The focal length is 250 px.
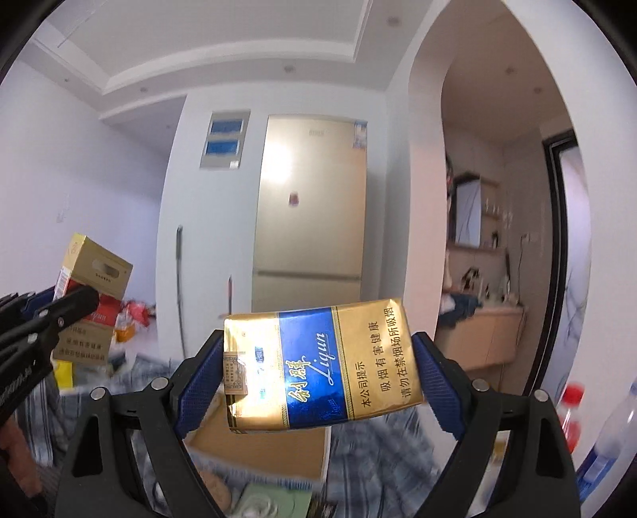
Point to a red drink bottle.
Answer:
[567, 414]

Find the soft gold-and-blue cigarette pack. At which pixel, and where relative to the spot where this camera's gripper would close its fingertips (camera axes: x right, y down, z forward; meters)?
(319, 369), offset (0.000, 0.007, -0.032)

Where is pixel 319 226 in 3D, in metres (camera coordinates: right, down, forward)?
(0.008, -0.183, 1.132)

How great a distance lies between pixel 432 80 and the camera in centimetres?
107.1

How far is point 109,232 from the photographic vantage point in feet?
7.193

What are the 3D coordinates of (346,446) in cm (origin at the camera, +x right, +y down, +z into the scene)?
(5.2, 31.9, 34.8)

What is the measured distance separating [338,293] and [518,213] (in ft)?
5.735

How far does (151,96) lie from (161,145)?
1.187 metres

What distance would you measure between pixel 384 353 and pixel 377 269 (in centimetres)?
163.0

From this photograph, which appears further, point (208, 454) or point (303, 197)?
point (303, 197)

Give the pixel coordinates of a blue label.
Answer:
(595, 467)

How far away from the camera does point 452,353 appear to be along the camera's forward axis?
1.259 metres

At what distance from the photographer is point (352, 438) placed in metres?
0.365

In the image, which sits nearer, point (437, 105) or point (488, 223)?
point (437, 105)

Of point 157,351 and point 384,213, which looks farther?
point 157,351

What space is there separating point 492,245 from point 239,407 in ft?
7.155

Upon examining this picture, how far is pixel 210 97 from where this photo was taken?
1.548 m

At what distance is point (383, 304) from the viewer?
0.362ft

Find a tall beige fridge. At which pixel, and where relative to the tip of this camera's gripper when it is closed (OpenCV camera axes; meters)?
(311, 215), offset (-0.031, -0.272, 0.999)

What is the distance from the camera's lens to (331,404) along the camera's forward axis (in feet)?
0.292

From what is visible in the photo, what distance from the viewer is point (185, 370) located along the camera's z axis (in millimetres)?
76

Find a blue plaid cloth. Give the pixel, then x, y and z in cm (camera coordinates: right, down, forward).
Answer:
(382, 450), at (10.7, 30.2, 30.7)
